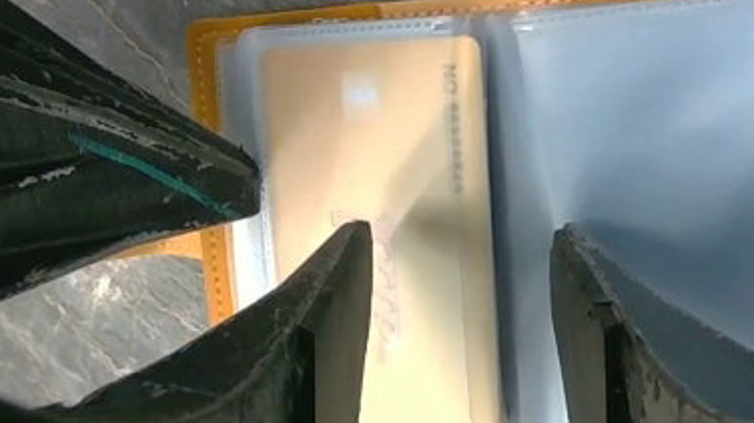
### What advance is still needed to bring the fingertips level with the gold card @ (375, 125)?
About 26 mm, forward only.

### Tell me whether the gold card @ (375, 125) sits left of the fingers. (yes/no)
Yes.

